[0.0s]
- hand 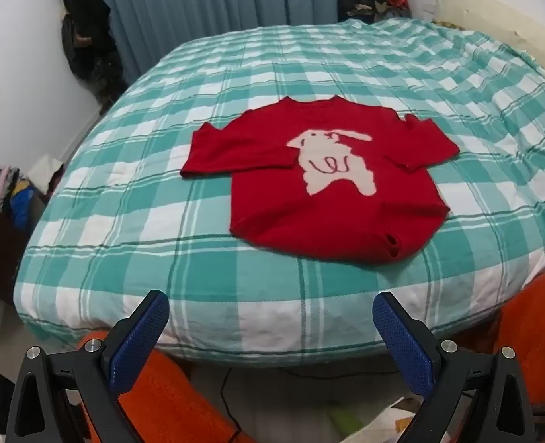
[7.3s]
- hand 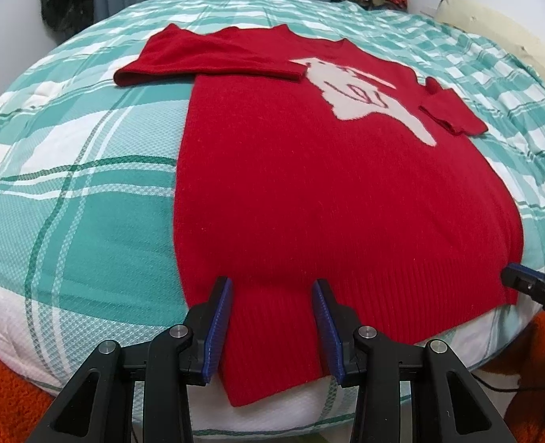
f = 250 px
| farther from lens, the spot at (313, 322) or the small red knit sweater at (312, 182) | The small red knit sweater at (312, 182). |
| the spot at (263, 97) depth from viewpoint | 7.3 inches. |
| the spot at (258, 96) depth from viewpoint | 7.3 inches. |
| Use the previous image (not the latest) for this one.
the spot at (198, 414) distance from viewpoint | 7.8 inches. |
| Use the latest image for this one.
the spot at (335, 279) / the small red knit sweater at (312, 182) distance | 2.2 inches. |
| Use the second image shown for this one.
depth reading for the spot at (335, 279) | 4.4 inches. |
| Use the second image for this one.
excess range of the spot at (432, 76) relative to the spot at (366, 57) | 3.5 inches. |
